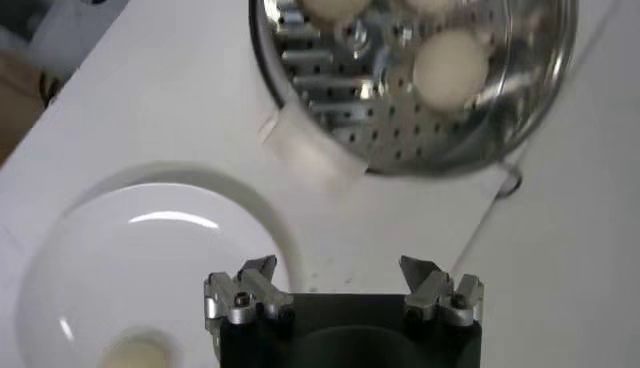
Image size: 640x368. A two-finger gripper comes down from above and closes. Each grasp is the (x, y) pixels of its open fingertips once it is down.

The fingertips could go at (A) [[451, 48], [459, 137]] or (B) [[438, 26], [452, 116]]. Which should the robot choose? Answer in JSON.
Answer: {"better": "B", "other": "finger_hits_object"}

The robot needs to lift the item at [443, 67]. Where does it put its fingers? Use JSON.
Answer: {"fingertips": [[447, 26], [449, 116]]}

